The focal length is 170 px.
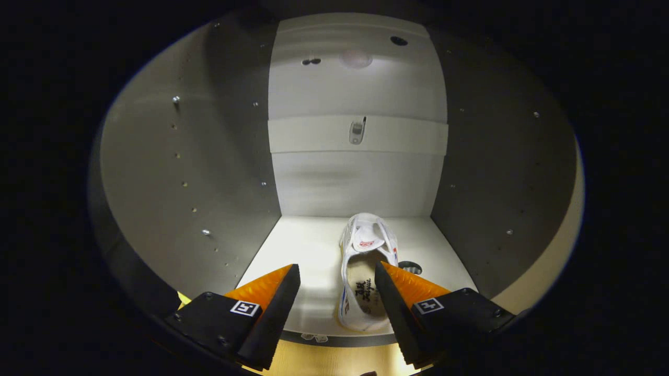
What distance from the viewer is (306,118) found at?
25.9cm

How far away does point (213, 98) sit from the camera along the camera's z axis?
12.2 cm

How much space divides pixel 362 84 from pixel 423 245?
12.89 inches

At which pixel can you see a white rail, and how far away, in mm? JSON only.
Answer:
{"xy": [314, 134], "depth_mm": 272}

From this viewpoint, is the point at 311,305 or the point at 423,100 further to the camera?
the point at 423,100

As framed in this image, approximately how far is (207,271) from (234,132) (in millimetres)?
199

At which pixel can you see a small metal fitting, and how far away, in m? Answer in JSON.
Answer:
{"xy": [357, 131], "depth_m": 0.268}

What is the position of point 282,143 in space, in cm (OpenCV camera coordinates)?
(-10.0, -10.4, 28.0)

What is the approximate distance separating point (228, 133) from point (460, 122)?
0.34 meters

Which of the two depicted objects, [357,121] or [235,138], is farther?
[357,121]

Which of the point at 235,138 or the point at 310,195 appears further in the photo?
the point at 310,195

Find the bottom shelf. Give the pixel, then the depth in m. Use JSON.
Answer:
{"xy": [303, 250], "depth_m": 0.259}

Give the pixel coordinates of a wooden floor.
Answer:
(334, 360)

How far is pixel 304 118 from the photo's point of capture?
0.26 m

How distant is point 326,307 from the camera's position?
160 millimetres

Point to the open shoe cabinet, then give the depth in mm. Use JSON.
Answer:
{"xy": [334, 172], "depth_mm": 306}

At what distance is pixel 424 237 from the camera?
0.28m

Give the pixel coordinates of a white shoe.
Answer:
(363, 261)

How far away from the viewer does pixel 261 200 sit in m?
0.27

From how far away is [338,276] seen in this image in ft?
0.69

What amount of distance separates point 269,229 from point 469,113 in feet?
1.35

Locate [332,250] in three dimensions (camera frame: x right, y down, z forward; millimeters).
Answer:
(-11, 103, 261)

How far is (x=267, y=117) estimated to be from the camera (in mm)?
257
